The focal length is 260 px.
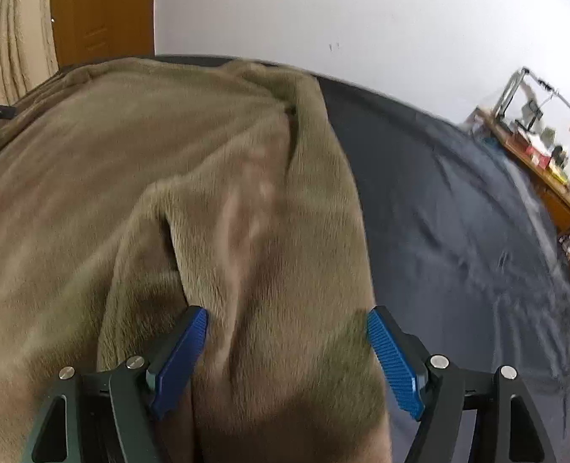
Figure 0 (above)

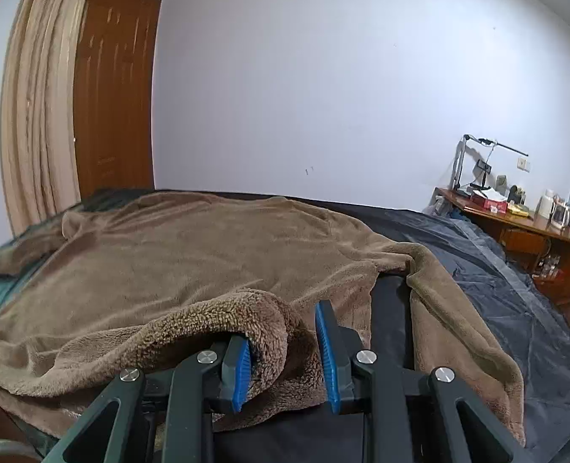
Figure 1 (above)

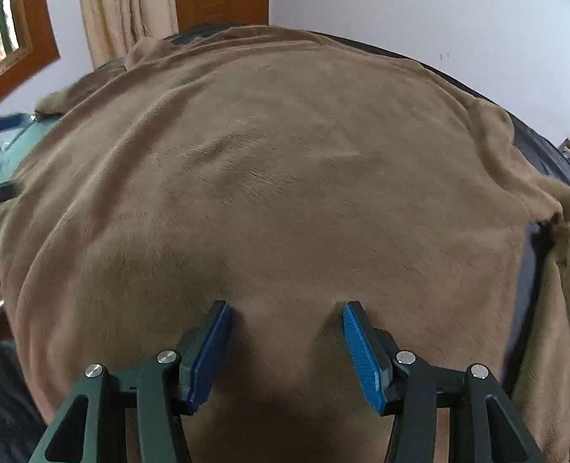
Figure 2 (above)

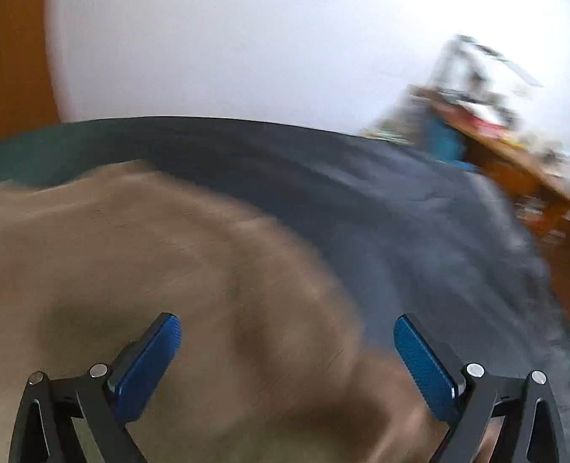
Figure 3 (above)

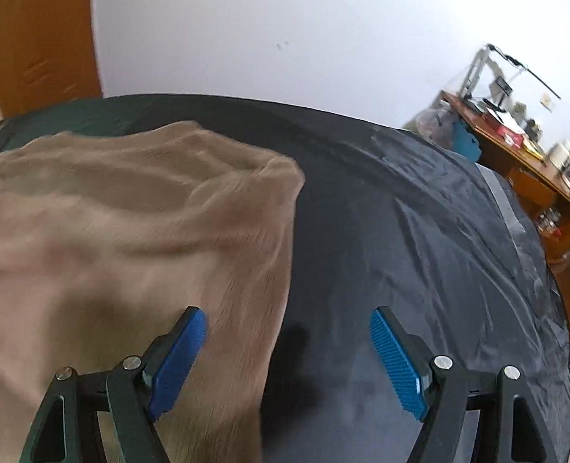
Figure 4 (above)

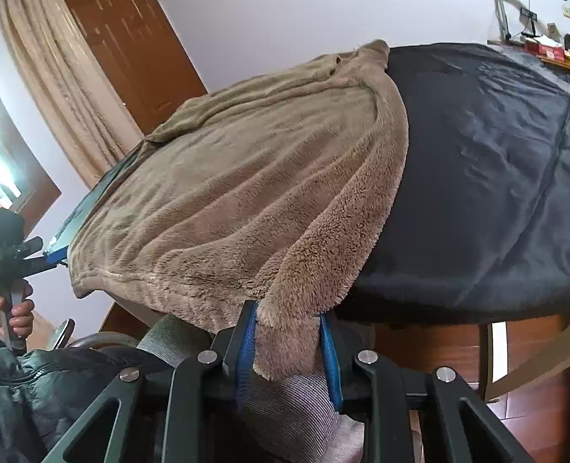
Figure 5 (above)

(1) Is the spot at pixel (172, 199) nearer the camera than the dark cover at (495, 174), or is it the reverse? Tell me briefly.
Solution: Should be the dark cover at (495, 174).
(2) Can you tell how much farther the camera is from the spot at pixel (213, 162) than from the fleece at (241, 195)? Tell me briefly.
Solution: 3.2 inches more distance.
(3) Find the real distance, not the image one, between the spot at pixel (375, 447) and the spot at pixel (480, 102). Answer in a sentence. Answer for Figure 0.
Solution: My estimate is 64.0 inches.
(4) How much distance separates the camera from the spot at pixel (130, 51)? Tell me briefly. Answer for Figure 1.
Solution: 52.2 inches, roughly.
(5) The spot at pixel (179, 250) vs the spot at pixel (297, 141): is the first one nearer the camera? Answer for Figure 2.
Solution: yes
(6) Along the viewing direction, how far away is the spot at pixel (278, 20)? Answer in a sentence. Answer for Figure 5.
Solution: That's 50.1 inches.
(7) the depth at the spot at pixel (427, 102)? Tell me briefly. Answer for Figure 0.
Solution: Maybe 45.3 inches.
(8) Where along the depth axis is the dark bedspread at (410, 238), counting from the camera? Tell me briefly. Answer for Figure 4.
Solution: Looks like 8.3 inches.
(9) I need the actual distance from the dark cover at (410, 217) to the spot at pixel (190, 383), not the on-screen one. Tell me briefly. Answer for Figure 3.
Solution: Estimated: 8.1 inches.
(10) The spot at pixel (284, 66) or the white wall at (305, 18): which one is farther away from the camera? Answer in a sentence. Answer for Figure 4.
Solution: The spot at pixel (284, 66), it's more distant.
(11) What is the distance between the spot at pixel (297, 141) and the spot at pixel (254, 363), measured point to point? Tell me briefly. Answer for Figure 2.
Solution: Approximately 5.5 inches.
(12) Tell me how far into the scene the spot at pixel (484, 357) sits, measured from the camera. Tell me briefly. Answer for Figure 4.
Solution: Looks like 5.7 inches.
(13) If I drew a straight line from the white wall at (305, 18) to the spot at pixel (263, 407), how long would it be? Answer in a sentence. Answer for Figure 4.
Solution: I'd say 53.3 inches.
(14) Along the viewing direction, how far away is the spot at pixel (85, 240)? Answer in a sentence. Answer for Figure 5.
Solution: It's about 10.9 inches away.
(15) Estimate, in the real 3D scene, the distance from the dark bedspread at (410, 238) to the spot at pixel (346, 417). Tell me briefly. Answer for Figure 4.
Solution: Approximately 6.2 inches.
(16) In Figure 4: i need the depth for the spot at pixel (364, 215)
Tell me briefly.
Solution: 8.6 inches from the camera.
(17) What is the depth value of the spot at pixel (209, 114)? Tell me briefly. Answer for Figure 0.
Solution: Approximately 7.7 inches.
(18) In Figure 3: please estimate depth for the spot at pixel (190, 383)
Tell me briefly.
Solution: 4.0 inches or so.
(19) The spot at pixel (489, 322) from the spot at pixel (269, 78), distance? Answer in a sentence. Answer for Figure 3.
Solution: They're about 49.9 inches apart.
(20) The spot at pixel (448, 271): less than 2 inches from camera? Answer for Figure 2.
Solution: no
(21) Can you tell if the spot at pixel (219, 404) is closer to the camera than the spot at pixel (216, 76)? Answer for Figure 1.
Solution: yes
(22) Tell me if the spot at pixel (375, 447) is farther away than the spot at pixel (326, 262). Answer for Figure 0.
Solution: no
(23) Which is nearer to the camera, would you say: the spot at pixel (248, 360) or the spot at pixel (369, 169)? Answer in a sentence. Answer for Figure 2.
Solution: That would be the spot at pixel (248, 360).
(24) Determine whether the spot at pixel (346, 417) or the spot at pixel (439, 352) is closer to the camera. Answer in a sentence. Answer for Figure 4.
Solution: The spot at pixel (346, 417) is closer to the camera.
